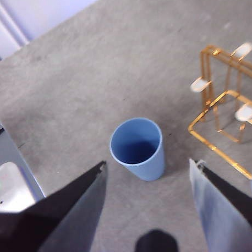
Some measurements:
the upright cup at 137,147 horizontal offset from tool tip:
3.0cm left
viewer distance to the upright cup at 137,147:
45.3cm
